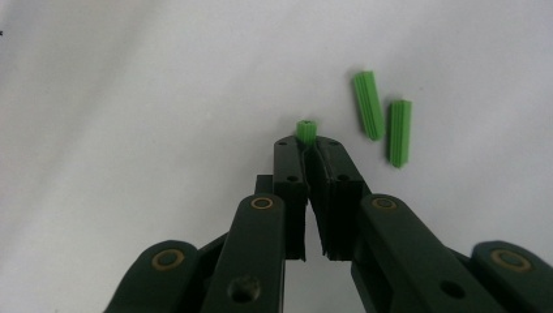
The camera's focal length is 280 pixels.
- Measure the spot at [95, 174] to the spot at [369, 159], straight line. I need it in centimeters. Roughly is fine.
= 11
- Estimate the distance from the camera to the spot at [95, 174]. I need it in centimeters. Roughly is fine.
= 12
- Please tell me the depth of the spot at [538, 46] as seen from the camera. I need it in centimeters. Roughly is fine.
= 10
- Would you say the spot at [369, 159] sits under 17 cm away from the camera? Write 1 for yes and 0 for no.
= 1
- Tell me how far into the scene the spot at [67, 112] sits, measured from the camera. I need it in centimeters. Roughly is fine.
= 11
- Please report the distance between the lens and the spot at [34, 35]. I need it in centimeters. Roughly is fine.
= 10
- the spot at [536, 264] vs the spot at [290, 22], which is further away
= spot at [290, 22]
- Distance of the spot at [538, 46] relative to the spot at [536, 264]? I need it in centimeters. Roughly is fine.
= 9
